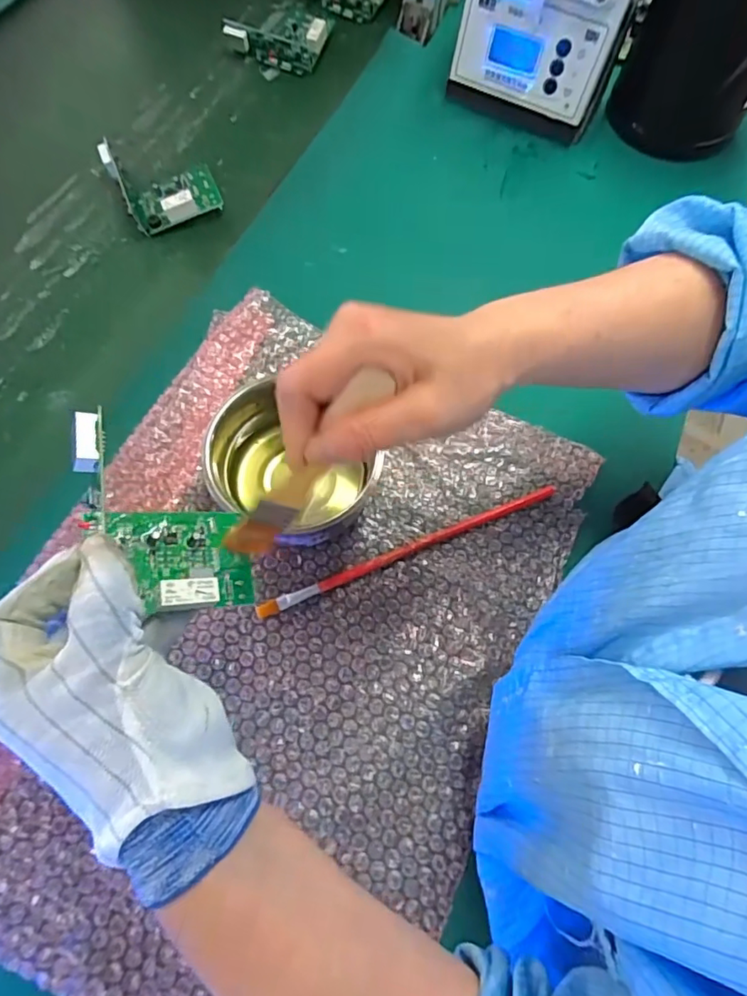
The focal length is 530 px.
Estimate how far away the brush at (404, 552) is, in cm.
40.8
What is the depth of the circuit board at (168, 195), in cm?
52.0
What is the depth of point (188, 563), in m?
0.275
